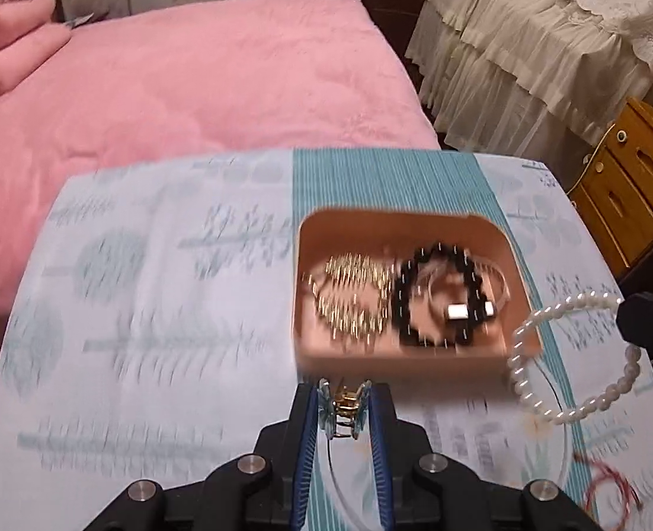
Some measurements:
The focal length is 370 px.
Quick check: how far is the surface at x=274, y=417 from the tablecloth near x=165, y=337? 10.9 centimeters
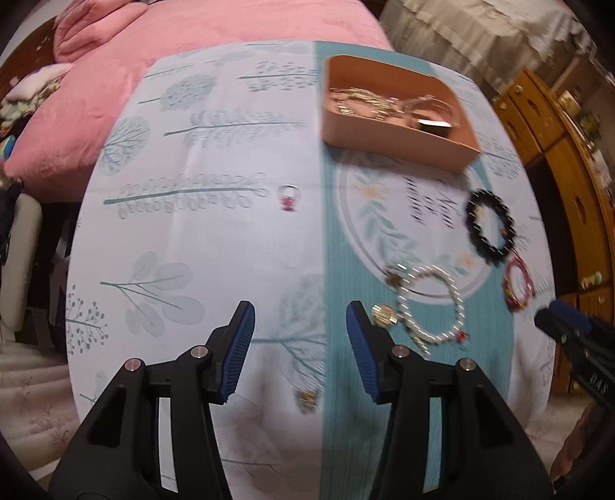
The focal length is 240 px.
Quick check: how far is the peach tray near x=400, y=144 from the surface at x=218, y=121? 20.0 centimeters
